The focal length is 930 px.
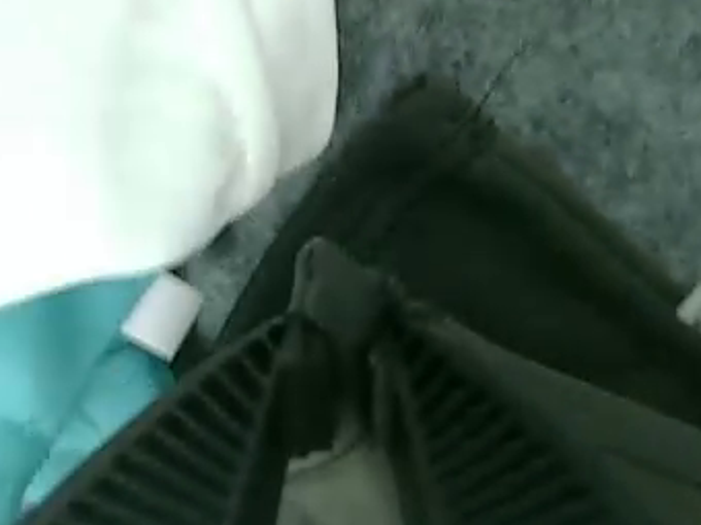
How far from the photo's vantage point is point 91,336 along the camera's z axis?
6.31 inches

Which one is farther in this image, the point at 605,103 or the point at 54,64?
the point at 605,103

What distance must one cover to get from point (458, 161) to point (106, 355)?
77 millimetres

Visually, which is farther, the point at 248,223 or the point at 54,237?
the point at 248,223

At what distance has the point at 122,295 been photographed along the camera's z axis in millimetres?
163

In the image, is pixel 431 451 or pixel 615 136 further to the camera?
pixel 615 136

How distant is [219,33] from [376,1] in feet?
0.172

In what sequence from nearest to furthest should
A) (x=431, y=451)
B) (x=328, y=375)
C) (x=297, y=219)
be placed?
1. (x=431, y=451)
2. (x=328, y=375)
3. (x=297, y=219)

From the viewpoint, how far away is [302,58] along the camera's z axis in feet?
0.520

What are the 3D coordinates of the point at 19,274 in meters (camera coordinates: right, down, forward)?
(-0.047, 0.002, 0.135)

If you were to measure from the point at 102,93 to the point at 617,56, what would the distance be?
0.107 metres

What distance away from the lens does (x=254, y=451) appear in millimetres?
105

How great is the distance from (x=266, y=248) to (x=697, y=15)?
101mm

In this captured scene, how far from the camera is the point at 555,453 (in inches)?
3.92

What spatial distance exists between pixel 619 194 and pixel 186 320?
92 mm

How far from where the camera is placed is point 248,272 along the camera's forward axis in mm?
199

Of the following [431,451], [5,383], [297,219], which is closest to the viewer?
[431,451]

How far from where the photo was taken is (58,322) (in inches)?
6.14

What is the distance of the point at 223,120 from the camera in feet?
0.474

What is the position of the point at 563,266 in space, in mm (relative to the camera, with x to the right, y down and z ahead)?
(43, 1, 185)

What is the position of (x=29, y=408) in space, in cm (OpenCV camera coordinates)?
(-5.1, 2.3, 15.4)

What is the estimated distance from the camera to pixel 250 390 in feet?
0.385

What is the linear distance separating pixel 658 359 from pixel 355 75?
85 millimetres
